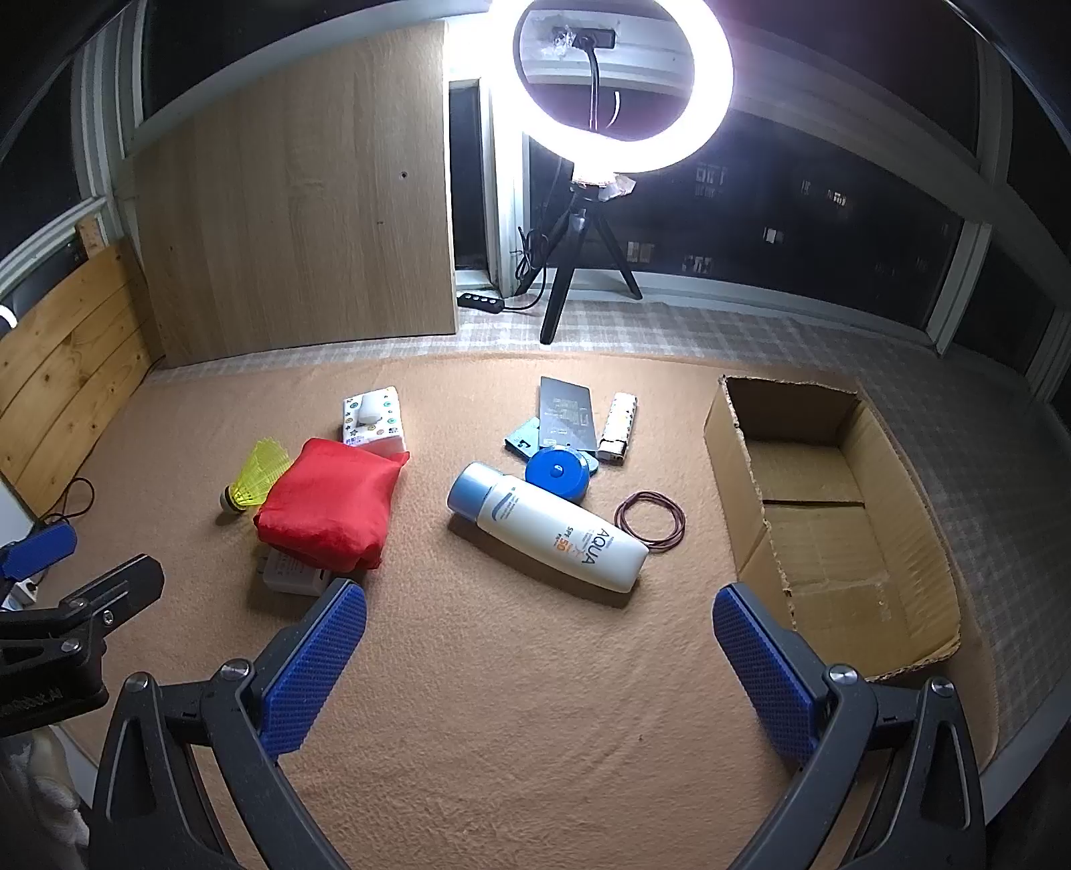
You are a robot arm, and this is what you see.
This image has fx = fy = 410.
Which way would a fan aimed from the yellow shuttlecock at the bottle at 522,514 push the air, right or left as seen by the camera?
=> right
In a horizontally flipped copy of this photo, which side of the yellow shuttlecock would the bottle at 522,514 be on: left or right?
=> left
